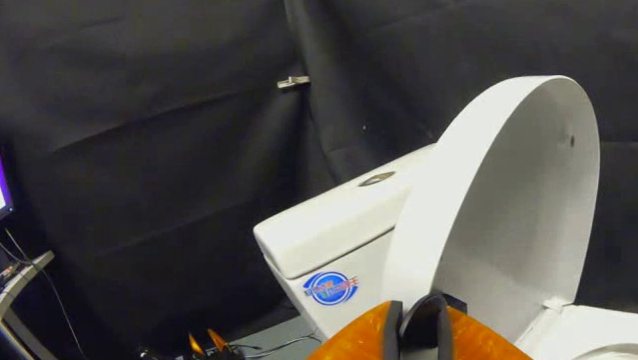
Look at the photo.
Can you measure the tank at (328, 229) to the point at (316, 32)? Roughly is fine.
Answer:
About 104 centimeters
which is nearer, the point at (328, 31) or the tank at (328, 229)
Answer:
The tank at (328, 229)
The point at (351, 161) vs the point at (448, 64): is the first one farther from the camera? Write 1 for yes and 0 for no.
Answer:
1
What's the depth to the point at (187, 123)? Roughly is fine.
Answer:
About 102 centimeters
Which of the point at (400, 205) or the point at (316, 32) is the shorter distance from the camera?
Answer:
The point at (400, 205)
Please tell me the depth of the point at (237, 63) as seen from the camera. Roughly is fine.
Answer:
About 108 centimeters
What is the distance between the point at (328, 31) and the point at (448, 64), measured point to point? Roughly is fine.
Answer:
About 54 centimeters
